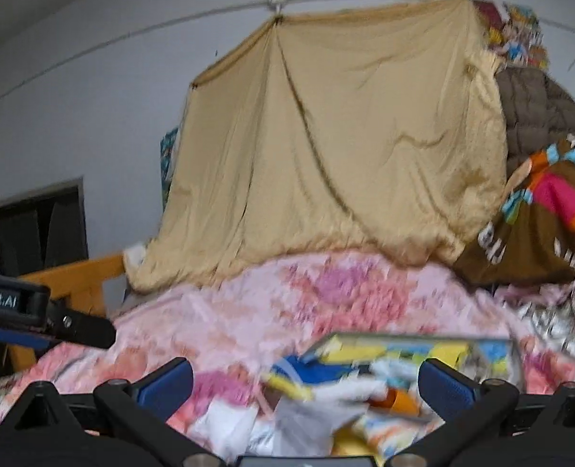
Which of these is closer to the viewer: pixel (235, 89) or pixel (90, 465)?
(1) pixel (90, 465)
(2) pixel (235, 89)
(1)
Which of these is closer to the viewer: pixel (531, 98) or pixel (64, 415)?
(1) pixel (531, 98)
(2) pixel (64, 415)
(2)
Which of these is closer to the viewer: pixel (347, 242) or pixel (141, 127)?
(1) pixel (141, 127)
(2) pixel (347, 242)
(2)
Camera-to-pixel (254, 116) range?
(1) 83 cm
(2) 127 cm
(2)
